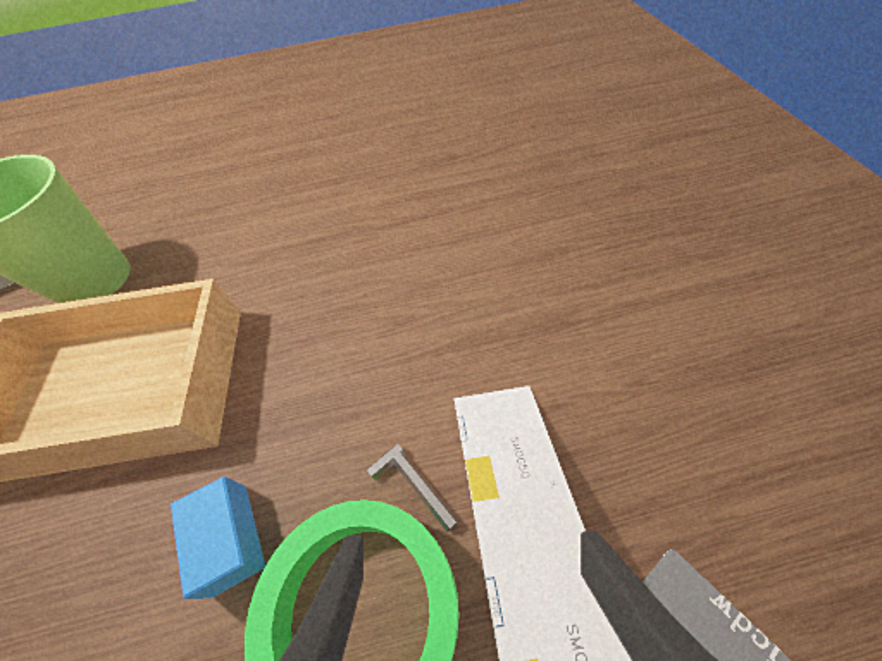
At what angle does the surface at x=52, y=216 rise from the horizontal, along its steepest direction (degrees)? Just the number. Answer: 82
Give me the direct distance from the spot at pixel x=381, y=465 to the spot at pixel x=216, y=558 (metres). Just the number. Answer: 0.09
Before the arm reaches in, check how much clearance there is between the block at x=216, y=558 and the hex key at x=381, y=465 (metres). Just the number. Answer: 0.07
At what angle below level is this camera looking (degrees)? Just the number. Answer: 57
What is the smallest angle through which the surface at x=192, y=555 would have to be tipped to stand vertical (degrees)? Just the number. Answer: 90
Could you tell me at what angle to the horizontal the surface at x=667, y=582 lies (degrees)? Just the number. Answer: 0
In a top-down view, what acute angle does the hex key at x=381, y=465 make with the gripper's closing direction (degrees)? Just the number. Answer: 50
